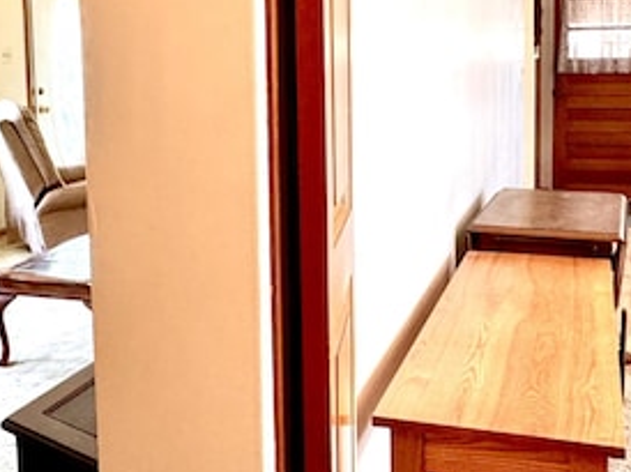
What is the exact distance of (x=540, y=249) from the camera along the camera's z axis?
254 centimetres

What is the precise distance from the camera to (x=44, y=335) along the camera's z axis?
379cm

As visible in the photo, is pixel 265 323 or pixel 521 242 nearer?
pixel 265 323

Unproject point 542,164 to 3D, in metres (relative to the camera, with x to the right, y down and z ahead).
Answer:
(1.88, -0.61, 6.61)

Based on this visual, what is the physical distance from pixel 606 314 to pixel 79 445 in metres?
1.24

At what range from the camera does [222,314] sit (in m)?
0.88

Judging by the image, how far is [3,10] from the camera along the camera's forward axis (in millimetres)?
5404

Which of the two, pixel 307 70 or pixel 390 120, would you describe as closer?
pixel 307 70

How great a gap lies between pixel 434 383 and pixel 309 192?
31.5 inches

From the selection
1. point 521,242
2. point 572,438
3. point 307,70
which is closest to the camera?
point 307,70

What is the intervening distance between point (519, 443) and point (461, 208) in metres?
1.40

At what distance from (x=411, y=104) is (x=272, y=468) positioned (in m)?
1.12

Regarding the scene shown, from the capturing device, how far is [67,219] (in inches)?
166

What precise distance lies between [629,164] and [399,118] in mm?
5278

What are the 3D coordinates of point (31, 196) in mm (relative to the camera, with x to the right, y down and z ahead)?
(-1541, -219, 4264)

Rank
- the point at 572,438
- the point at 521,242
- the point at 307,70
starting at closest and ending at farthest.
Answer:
the point at 307,70 < the point at 572,438 < the point at 521,242

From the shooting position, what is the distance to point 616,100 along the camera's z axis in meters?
6.38

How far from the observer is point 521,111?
4989mm

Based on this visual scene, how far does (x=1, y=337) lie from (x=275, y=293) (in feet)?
9.10

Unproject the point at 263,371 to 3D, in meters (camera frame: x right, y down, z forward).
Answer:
(-0.06, 0.14, 0.89)

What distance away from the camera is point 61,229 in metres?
4.21

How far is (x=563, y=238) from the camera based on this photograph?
2432mm

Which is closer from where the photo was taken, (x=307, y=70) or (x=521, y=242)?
(x=307, y=70)
